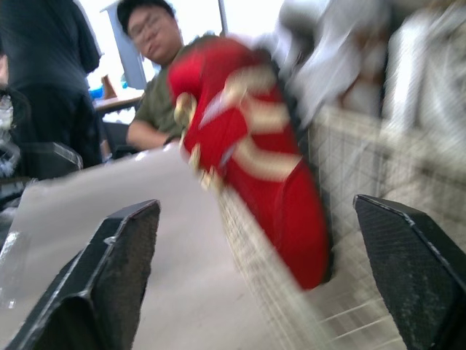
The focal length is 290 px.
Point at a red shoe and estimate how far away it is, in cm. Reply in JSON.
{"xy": [238, 138], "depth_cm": 15.4}
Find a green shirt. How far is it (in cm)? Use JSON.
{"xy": [156, 109], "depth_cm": 93.4}
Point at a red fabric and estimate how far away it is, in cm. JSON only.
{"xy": [285, 208], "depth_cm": 15.6}
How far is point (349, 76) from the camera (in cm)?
15.8
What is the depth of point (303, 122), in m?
0.170
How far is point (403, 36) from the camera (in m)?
0.138
